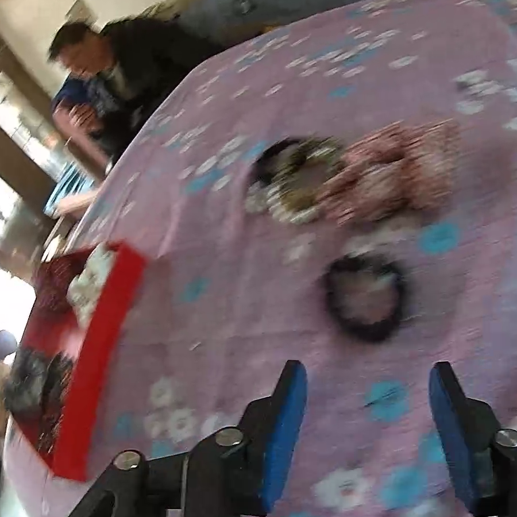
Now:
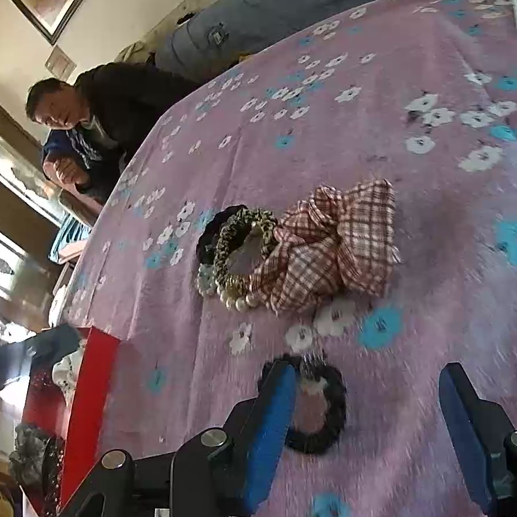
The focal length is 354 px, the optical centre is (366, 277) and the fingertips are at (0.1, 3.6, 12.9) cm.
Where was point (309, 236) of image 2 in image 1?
[382, 157]
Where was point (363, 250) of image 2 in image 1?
[431, 173]
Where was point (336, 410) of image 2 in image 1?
[401, 299]
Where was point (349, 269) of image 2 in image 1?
[415, 187]
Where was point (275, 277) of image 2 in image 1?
[345, 189]
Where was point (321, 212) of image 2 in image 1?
[393, 140]
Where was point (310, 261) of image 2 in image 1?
[381, 177]
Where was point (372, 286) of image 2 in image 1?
[435, 203]
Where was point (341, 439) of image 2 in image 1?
[403, 328]
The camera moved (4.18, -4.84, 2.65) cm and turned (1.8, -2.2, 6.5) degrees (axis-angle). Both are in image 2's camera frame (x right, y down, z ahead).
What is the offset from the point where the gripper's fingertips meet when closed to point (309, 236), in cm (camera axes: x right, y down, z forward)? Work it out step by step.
Same point in image 1: (382, 157)
Lens distortion: small
With the camera's turn undone = (382, 157) rotated by (-1.8, 2.2, -6.5) degrees = (382, 167)
Parallax in x = 382 - 309 = 73 px
Pixels from centre = 382 - 366 = 16 px
Depth = (focal length * move right - pixels from centre * move ahead) / parallax = (354 * 4.18 - 16 * 2.65) / 73 = (1479.72 - 42.4) / 73 = 1437.32 / 73 = 19.7 cm
Right of the camera = (x - centre x) * depth / focal length = (309 - 366) * 19.7 / 354 = -3.2 cm
Down from the camera = (y - centre y) * depth / focal length = (236 - 277) * 19.7 / 354 = -2.3 cm
From the fingertips = (right, down, depth) - fingertips = (-3.2, -2.3, 19.7) - (0.1, 3.6, 12.9) = (-3.3, -5.9, 6.8) cm
Is that point where the fingertips would close? no
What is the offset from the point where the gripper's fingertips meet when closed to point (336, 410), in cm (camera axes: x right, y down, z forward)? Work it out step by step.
Same point in image 1: (401, 299)
Lens distortion: small
With the camera's turn undone = (401, 299) rotated by (-1.8, 2.2, -6.5) degrees = (418, 305)
Parallax in y = 305 - 410 = -105 px
Pixels from centre = 305 - 277 = 28 px
Depth = (focal length * move down - pixels from centre * move ahead) / parallax = (354 * (-4.84) - 28 * 2.65) / (-105) = (-1713.36 - 74.2) / (-105) = -1787.56 / (-105) = 17.0 cm
Right of the camera ~ -1.5 cm
Down from the camera ~ 6.7 cm
From the fingertips = (right, down, depth) - fingertips = (-1.5, 6.7, 17.0) - (0.1, 3.6, 12.9) = (-1.6, 3.1, 4.1) cm
Is that point where the fingertips would close? no
